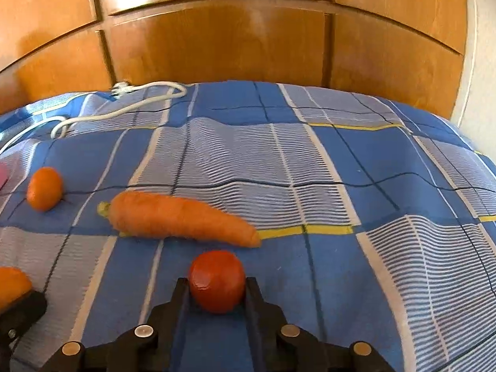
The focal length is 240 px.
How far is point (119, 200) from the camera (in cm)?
14.7
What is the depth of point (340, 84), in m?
0.354
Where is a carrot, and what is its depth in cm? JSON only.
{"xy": [136, 212], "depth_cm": 14.1}
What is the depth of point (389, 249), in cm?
12.7
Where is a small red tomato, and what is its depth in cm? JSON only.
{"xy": [215, 275], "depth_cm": 10.7}
